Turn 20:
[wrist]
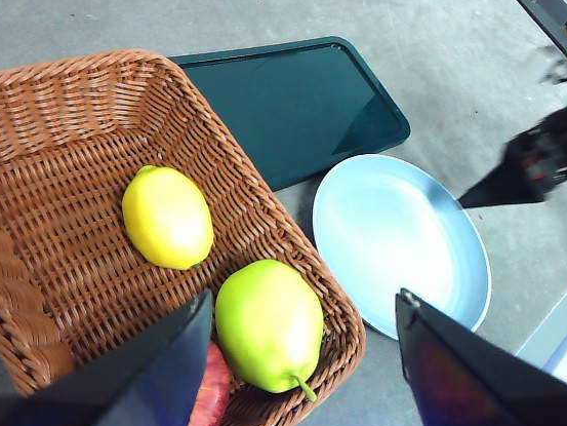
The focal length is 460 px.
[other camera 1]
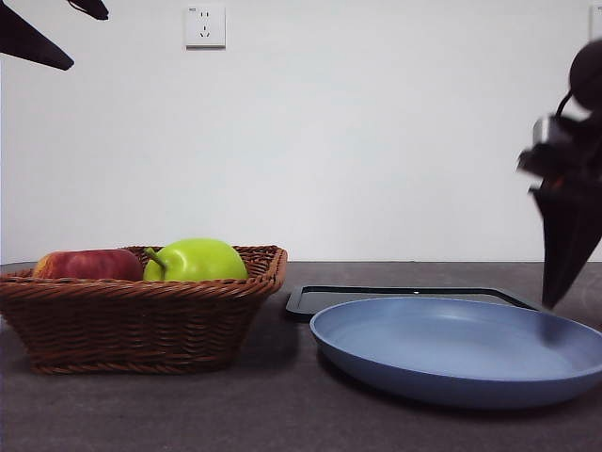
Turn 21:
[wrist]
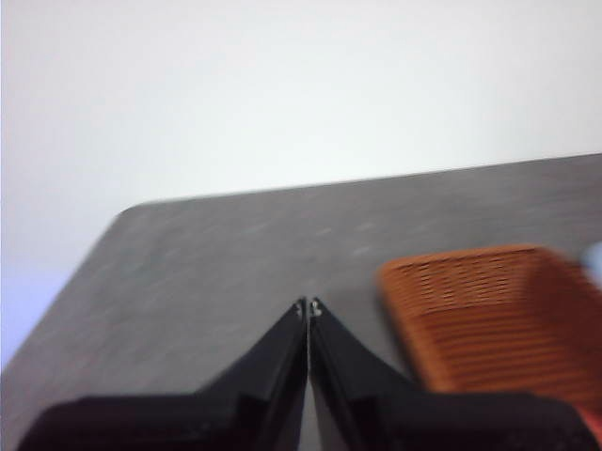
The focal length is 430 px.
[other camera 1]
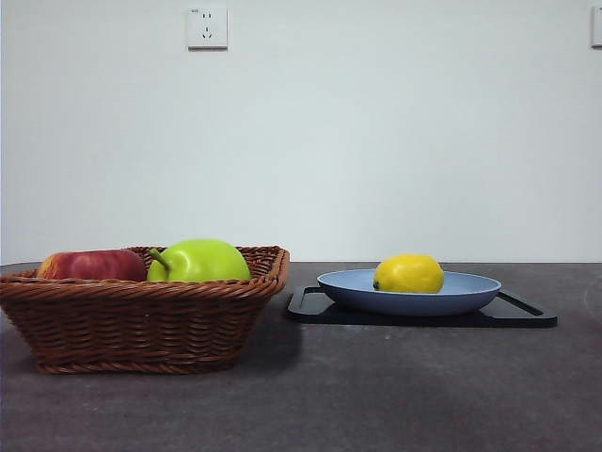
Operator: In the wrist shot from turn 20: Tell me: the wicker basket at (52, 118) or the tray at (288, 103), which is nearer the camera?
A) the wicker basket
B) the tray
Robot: A
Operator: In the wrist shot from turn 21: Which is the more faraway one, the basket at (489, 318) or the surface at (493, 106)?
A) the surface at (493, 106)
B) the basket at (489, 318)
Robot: A
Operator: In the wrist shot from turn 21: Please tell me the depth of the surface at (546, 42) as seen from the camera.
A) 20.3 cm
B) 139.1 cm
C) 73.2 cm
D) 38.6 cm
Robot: C
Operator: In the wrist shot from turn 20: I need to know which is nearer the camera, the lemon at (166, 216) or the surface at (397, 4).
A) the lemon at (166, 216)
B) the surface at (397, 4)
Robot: A
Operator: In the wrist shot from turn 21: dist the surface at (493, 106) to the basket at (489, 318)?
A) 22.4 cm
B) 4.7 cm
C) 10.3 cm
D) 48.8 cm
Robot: D
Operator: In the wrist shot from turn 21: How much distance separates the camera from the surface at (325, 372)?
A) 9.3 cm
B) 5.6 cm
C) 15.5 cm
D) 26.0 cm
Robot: A
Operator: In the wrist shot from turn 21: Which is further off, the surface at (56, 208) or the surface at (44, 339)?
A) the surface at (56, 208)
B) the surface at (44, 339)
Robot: A
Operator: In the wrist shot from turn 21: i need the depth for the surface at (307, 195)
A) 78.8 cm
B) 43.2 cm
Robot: A
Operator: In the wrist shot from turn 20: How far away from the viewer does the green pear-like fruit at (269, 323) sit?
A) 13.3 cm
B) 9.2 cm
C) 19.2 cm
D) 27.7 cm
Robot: D
